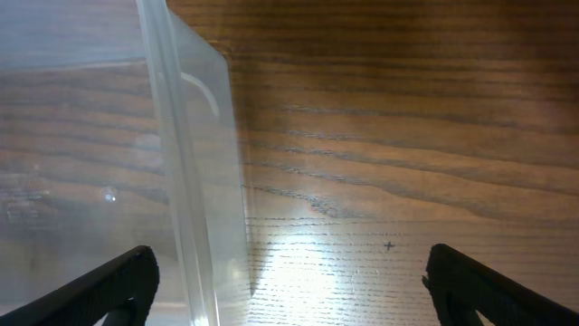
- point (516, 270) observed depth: 6.9in
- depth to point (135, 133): 7.2in
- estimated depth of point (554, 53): 6.0in
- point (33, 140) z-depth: 7.4in
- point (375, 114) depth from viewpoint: 6.6in
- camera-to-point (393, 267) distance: 7.1in
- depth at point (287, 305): 7.6in
